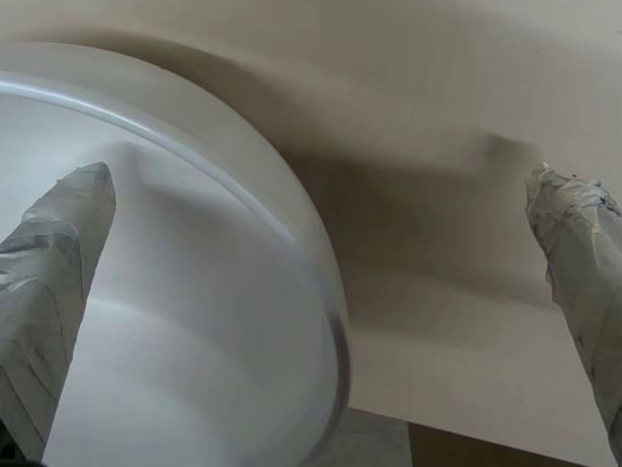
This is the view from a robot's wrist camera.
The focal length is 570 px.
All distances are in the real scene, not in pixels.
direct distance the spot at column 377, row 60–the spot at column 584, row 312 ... 7cm
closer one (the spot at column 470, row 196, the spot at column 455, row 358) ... the spot at column 470, row 196
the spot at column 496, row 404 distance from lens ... 20cm
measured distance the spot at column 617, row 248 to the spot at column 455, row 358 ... 9cm
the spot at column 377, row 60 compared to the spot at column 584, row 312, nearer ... the spot at column 584, row 312
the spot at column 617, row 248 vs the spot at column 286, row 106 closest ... the spot at column 617, row 248
